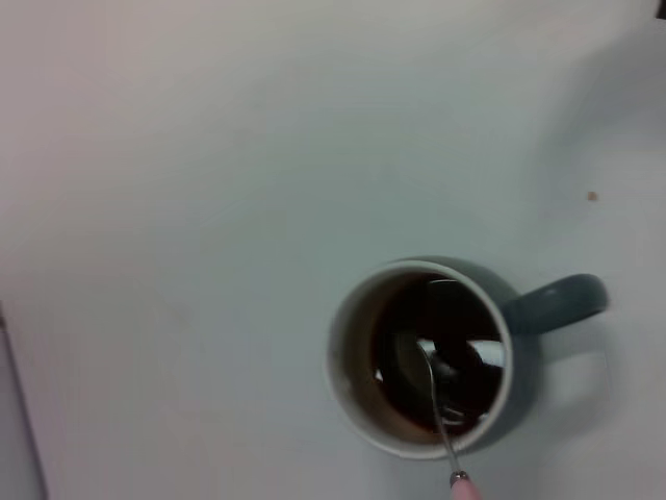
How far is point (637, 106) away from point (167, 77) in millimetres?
286

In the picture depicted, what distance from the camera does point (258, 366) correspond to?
1.240 feet

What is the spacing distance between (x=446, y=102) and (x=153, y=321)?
22.6 cm

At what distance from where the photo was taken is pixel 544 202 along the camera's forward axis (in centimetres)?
32.7

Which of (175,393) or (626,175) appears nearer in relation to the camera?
(626,175)

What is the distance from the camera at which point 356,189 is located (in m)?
0.367

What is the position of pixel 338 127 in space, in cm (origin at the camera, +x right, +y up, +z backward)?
(0.7, 7.4, -37.5)

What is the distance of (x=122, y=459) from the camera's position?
40.6cm

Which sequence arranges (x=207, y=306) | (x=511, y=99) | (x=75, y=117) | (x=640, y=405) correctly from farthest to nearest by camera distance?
(x=75, y=117) → (x=207, y=306) → (x=511, y=99) → (x=640, y=405)

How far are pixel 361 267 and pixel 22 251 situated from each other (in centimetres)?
25.6

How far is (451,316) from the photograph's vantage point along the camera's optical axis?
1.039 feet

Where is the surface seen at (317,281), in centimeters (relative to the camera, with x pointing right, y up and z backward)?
(-0.5, -1.7, -36.9)

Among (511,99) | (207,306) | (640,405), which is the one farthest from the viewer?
(207,306)

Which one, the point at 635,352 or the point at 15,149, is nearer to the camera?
the point at 635,352

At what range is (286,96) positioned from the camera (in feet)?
1.282

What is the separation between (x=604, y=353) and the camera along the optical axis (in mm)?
308

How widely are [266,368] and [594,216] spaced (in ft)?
0.650

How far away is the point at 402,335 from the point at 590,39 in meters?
0.180

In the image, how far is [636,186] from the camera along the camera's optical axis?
31.1cm

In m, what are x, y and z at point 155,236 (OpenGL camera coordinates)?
(-0.112, 0.010, -0.416)

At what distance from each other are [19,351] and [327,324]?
0.762 ft

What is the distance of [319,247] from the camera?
0.371 meters
